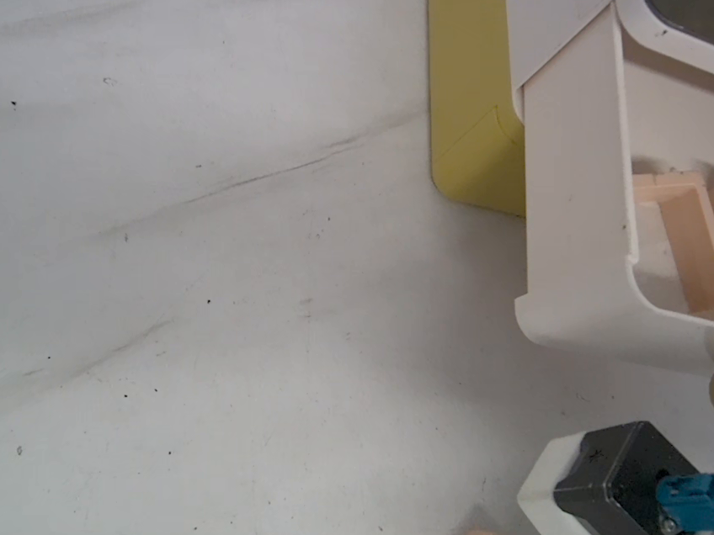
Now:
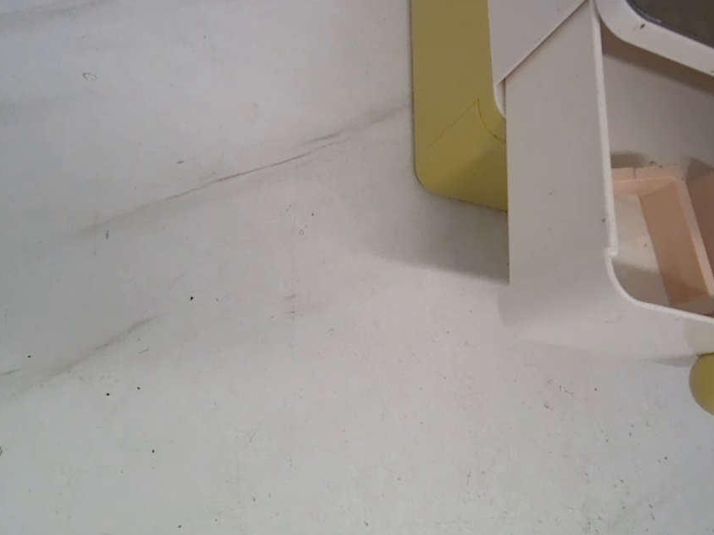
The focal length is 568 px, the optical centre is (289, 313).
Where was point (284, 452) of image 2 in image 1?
[299, 455]
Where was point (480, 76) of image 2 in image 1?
[498, 81]
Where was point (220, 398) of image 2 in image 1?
[235, 401]
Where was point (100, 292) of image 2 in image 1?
[118, 294]
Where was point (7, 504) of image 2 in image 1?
[26, 503]
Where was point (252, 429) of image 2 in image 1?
[267, 432]
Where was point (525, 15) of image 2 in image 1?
[545, 21]
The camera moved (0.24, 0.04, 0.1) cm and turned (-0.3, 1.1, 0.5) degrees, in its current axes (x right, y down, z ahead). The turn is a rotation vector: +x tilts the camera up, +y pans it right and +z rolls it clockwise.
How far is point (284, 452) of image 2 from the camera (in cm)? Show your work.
In image 1: (299, 455)
Lens distortion: small, but non-square pixels can throw off triangulation
Depth by eye ≈ 27.1 cm
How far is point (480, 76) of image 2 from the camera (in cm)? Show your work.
In image 1: (498, 81)
Lens distortion: small, but non-square pixels can throw off triangulation
Depth by eye ≈ 28.5 cm
